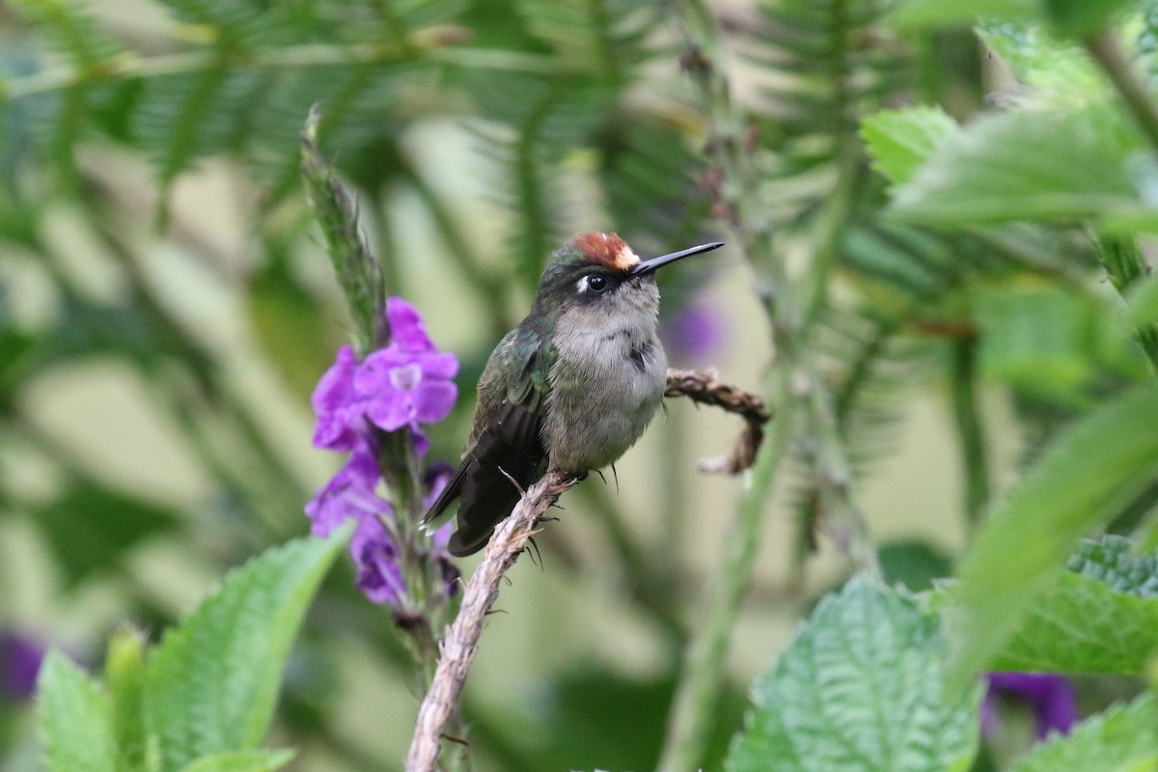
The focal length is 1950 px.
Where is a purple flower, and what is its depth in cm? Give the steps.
Location: (347, 429)
Edge pixels: (366, 596), (394, 297)
Size in the image = sqrt((394 - 366)^2 + (596 - 297)^2) = 300 px
Physical size: about 5.1 cm
Distance from the camera = focal length * physical size / size in the image = 1950 * 5.1 / 300 = 33.1 cm
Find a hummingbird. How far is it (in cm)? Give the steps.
Location: (564, 383)
Edge pixels: (453, 555), (701, 244)
Size in the image = sqrt((701 - 453)^2 + (555 - 244)^2) = 398 px
Physical size: about 7.6 cm
Distance from the camera = focal length * physical size / size in the image = 1950 * 7.6 / 398 = 37.2 cm
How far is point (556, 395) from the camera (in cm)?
37.2
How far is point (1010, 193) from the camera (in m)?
0.227
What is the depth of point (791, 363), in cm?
37.4
